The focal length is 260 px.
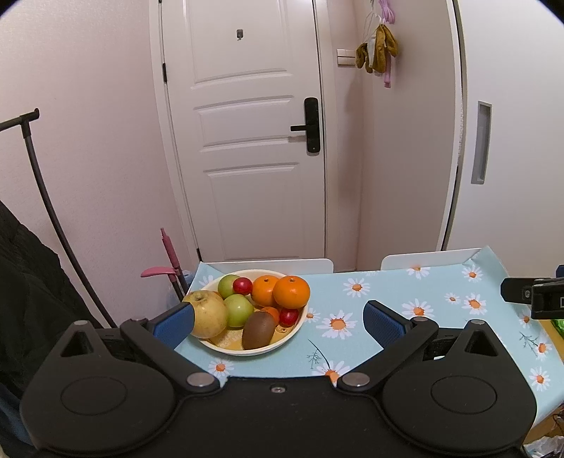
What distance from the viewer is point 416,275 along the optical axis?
50.9cm

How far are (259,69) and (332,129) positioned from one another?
0.467 meters

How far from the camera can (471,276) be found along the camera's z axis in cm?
47.8

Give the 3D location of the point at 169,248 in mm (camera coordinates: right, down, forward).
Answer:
(-283, 13, 641)

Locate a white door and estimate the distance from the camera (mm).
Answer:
(247, 134), 1232 mm

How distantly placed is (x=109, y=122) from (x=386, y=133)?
1062mm

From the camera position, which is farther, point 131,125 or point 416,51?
point 131,125

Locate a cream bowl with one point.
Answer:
(280, 338)

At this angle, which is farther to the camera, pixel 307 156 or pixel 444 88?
pixel 307 156

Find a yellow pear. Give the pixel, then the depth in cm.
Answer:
[209, 314], 34.8 cm

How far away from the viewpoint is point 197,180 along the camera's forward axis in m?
1.359

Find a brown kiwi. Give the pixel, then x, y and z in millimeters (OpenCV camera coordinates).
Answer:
(258, 329), at (-30, 127, 371)

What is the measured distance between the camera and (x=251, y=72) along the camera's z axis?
1.073m

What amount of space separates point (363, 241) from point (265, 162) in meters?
0.667

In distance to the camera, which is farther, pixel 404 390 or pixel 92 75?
pixel 92 75

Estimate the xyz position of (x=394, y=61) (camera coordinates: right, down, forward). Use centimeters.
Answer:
(37.3, -58.6, 63.8)

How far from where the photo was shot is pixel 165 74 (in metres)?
1.058

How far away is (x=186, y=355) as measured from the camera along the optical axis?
0.378 metres

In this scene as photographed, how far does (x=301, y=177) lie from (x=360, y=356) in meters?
1.098

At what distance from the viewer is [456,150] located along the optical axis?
463mm

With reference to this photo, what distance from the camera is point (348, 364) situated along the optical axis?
353 millimetres
